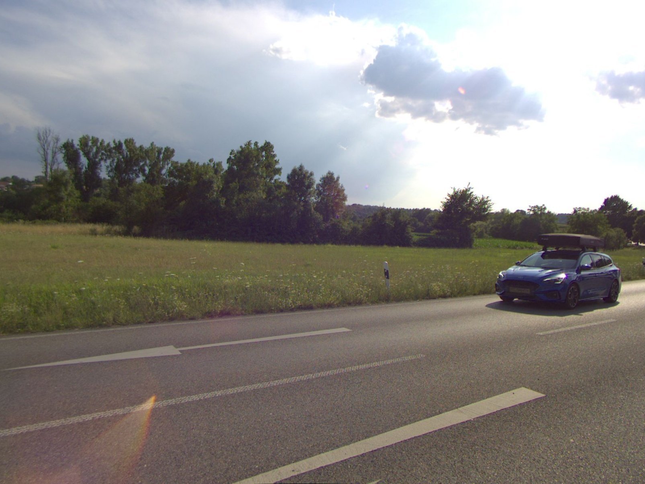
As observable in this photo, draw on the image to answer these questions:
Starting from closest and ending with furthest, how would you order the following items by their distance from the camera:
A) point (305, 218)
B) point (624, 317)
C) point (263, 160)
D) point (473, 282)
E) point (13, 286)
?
1. point (13, 286)
2. point (624, 317)
3. point (473, 282)
4. point (305, 218)
5. point (263, 160)

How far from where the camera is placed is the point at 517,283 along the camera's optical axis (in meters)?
11.3

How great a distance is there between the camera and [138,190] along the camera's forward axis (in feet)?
133

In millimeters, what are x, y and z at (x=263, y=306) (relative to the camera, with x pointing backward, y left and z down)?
(-8690, 1320, 1360)

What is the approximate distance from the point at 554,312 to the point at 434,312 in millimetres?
2844

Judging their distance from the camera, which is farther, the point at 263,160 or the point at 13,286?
the point at 263,160

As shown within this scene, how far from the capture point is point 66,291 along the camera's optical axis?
7.75 m

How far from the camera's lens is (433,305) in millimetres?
9644

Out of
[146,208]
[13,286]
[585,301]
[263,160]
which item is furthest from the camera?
[263,160]

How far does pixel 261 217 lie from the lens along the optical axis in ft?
156

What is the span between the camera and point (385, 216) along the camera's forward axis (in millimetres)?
54341

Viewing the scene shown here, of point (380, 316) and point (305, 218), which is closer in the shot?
point (380, 316)

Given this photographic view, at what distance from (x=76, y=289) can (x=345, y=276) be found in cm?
648

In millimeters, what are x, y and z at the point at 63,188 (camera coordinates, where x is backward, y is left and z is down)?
(-51760, 34656, -6896)

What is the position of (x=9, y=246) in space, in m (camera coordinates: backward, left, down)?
(-13.54, 11.06, 0.14)

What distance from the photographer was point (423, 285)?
11.9m

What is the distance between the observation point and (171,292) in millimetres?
8443

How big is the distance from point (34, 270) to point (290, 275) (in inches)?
254

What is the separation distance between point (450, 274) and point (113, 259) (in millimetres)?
12139

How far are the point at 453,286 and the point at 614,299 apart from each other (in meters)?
4.35

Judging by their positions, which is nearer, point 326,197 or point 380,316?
point 380,316

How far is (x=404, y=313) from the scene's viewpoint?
331 inches

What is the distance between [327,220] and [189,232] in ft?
57.7
